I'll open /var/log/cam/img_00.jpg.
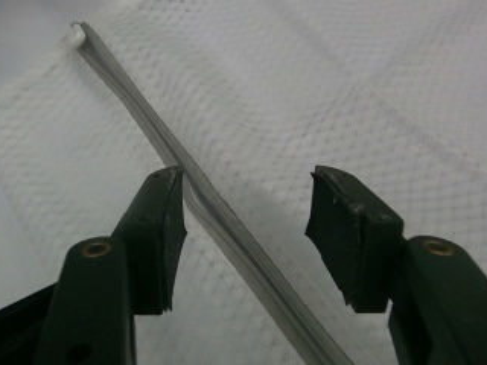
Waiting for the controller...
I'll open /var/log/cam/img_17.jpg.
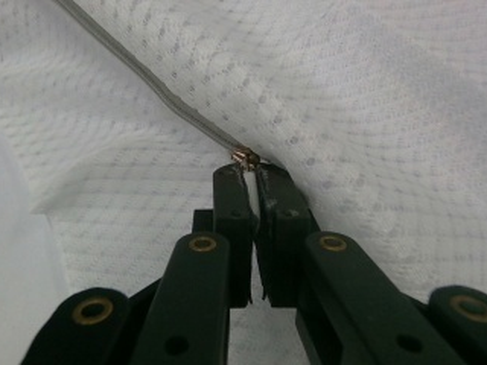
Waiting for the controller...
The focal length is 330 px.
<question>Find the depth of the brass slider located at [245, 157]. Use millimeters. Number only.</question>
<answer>102</answer>
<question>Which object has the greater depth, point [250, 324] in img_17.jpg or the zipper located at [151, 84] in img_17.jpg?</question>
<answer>zipper located at [151, 84] in img_17.jpg</answer>
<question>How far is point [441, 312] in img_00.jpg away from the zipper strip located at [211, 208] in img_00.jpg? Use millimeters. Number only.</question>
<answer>112</answer>
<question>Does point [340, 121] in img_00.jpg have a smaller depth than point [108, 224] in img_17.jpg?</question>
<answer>No.</answer>
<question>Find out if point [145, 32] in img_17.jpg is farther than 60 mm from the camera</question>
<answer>Yes.</answer>
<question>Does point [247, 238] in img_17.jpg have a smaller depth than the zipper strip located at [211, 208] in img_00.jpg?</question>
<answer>Yes.</answer>
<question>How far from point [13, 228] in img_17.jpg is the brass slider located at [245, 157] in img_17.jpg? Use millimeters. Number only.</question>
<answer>108</answer>
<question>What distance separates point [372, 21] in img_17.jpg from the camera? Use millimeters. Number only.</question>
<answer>130</answer>
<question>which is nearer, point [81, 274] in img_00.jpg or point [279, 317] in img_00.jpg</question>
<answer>point [81, 274] in img_00.jpg</answer>
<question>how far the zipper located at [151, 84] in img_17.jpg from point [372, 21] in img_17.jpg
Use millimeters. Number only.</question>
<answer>88</answer>
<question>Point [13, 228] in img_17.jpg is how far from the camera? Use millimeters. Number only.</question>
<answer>136</answer>
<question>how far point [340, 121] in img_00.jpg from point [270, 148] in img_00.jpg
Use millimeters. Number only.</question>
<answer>40</answer>
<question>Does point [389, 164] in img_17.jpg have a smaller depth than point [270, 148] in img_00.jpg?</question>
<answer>Yes.</answer>
